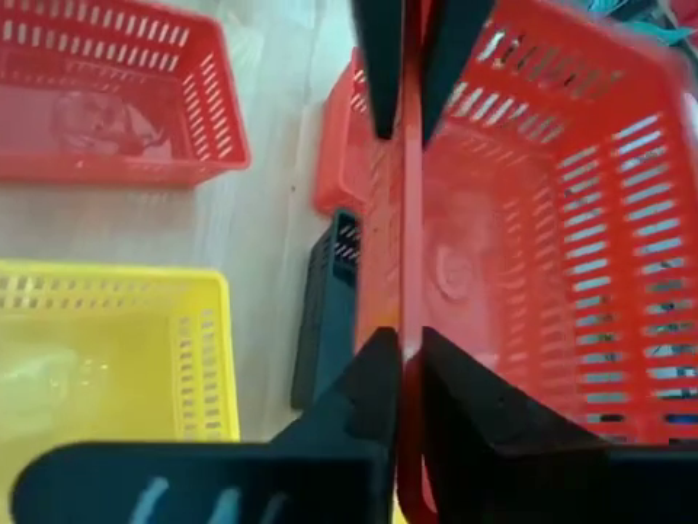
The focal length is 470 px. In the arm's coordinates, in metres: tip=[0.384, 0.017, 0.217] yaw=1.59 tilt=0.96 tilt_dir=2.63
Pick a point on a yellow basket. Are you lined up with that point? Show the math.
Yellow basket: at (53, 354)
Going straight down, the gripper lands at: (151, 422)
Error right in the picture ≈ -0.057 m
Error up in the picture ≈ 0.031 m
Picture right, in the arm's axes = (cos(yaw), sin(yaw)) = (cos(1.59), sin(1.59)) = (-0.019, 1.000)
Picture up, in the arm's axes = (-sin(yaw), cos(yaw)) = (-1.000, -0.019)
Move = error right * picture right + error up * picture up = -0.057 * (-0.019, 1.000) + 0.031 * (-1.000, -0.019) = (-0.030, -0.058) m
New position = tip + move = (0.384, 0.017) + (-0.030, -0.058) = (0.354, -0.041) m
Length of the move = sqrt((-0.030)^2 + (-0.058)^2) = 0.065 m
Lined up (within 0.02 m)? 0.065 >= 0.02, so no
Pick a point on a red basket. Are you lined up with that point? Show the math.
Red basket: at (87, 89)
Going straight down, the gripper lands at: (151, 422)
Error right in the picture ≈ -0.078 m
Error up in the picture ≈ 0.201 m
Picture right, in the arm's axes = (cos(yaw), sin(yaw)) = (cos(1.59), sin(1.59)) = (-0.019, 1.000)
Picture up, in the arm's axes = (-sin(yaw), cos(yaw)) = (-1.000, -0.019)
Move = error right * picture right + error up * picture up = -0.078 * (-0.019, 1.000) + 0.201 * (-1.000, -0.019) = (-0.200, -0.082) m
New position = tip + move = (0.384, 0.017) + (-0.200, -0.082) = (0.184, -0.065) m
Length of the move = sqrt((-0.200)^2 + (-0.082)^2) = 0.216 m
Lined up (within 0.02 m)? 0.216 >= 0.02, so no
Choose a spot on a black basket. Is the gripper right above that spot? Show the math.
Black basket: at (320, 368)
Going straight down, the gripper lands at: (151, 422)
Error right in the picture ≈ 0.098 m
Error up in the picture ≈ 0.040 m
Picture right, in the arm's axes = (cos(yaw), sin(yaw)) = (cos(1.59), sin(1.59)) = (-0.019, 1.000)
Picture up, in the arm's axes = (-sin(yaw), cos(yaw)) = (-1.000, -0.019)
Move = error right * picture right + error up * picture up = 0.098 * (-0.019, 1.000) + 0.040 * (-1.000, -0.019) = (-0.042, 0.097) m
New position = tip + move = (0.384, 0.017) + (-0.042, 0.097) = (0.342, 0.114) m
Length of the move = sqrt((-0.042)^2 + 0.097^2) = 0.106 m
Lined up (within 0.02 m)? 0.106 >= 0.02, so no
